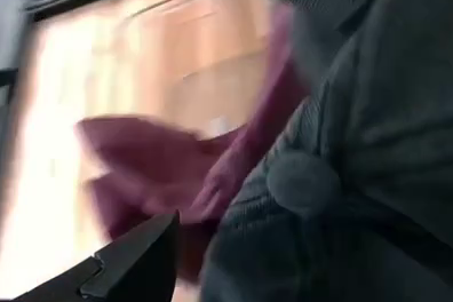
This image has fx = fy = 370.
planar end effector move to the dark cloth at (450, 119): Right by 38 mm, up by 37 mm.
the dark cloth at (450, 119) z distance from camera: 84 mm.
